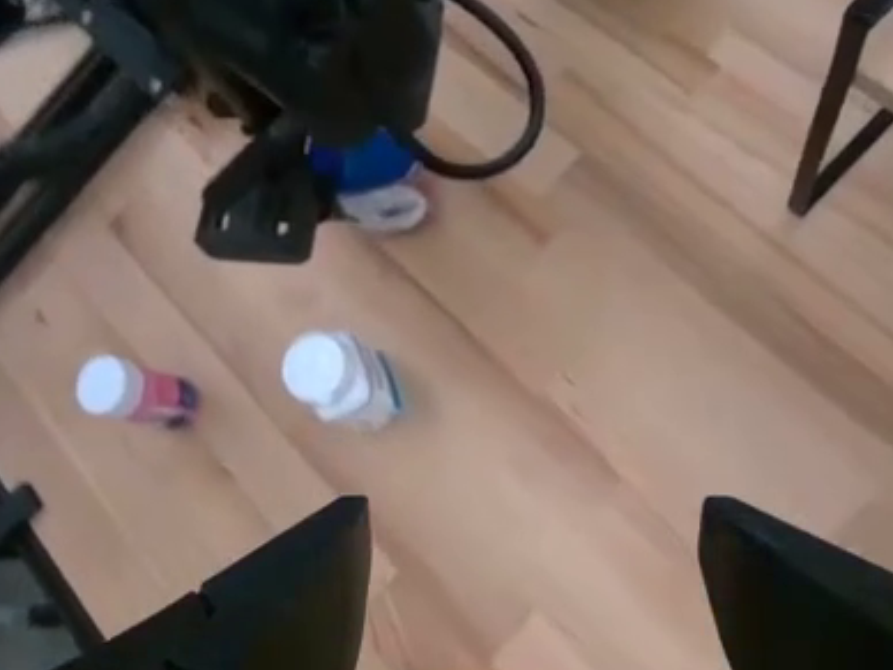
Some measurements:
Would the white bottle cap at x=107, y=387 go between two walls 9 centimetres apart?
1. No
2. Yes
2.

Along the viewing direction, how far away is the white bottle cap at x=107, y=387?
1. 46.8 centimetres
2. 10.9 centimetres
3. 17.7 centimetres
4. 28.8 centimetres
1.

